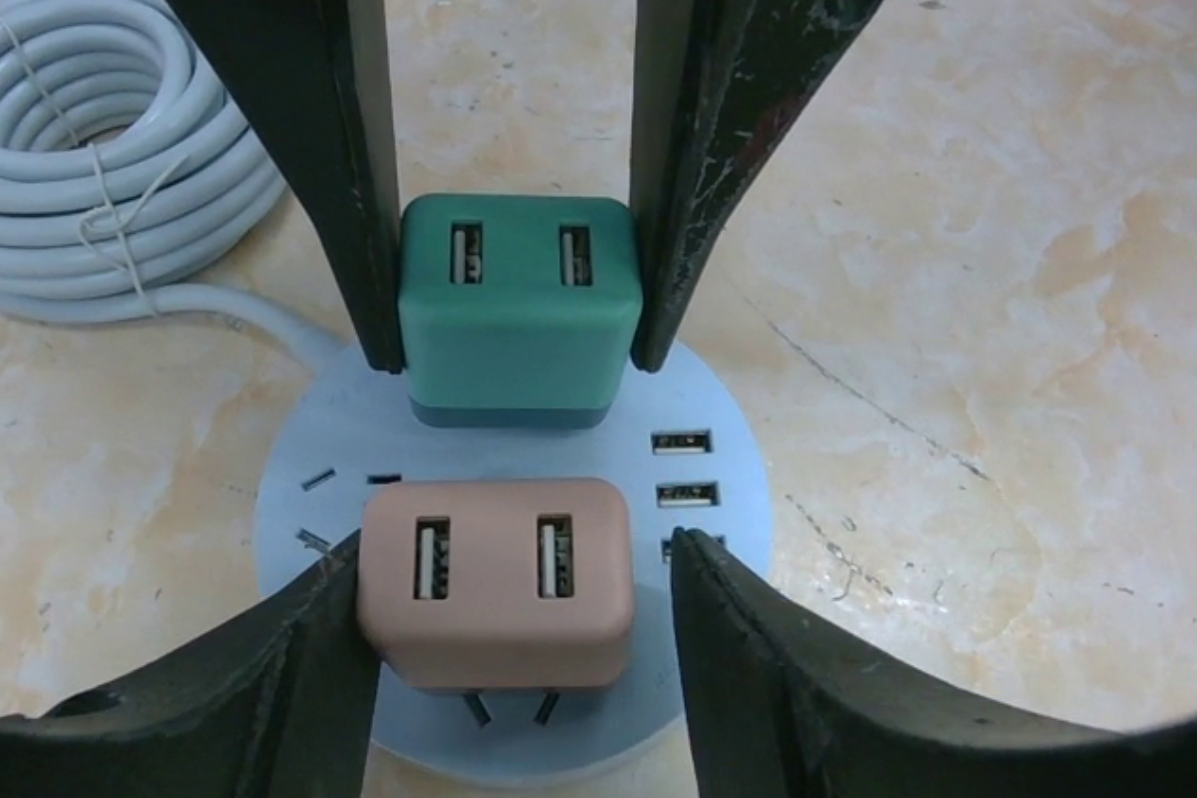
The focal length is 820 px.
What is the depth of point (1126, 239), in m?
0.225
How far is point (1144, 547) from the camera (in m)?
0.188
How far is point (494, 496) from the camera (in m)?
0.121
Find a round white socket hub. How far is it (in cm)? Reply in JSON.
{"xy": [356, 443], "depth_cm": 17.8}
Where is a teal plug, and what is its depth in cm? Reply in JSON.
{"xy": [522, 282], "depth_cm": 13.0}
